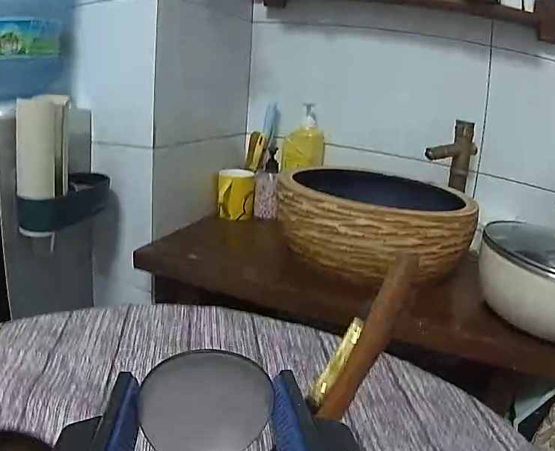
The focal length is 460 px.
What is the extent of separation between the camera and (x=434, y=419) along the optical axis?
44.2 centimetres

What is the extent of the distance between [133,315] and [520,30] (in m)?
0.995

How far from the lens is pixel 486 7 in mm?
828

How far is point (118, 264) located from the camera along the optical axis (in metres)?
0.934

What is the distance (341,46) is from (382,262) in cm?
59.3

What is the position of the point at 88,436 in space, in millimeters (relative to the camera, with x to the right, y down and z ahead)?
(-37, 43, 81)

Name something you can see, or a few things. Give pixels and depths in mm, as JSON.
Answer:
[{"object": "dark wooden spoon", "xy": [7, 446], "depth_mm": 144}, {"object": "round table", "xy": [428, 383], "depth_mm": 507}, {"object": "metal ladle", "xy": [204, 405], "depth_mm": 112}]

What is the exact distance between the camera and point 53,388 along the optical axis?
40.8 centimetres

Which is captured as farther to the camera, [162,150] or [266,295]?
[162,150]

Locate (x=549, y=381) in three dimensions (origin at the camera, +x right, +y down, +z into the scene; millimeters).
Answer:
(441, 229, 608)

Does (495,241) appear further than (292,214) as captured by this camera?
No

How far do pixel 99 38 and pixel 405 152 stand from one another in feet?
2.345

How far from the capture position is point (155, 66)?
792 mm

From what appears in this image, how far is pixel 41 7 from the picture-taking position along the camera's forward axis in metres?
0.700

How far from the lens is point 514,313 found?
24.74 inches

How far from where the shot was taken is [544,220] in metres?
0.963

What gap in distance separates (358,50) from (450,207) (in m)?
0.430

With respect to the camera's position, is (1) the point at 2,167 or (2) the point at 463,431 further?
(1) the point at 2,167
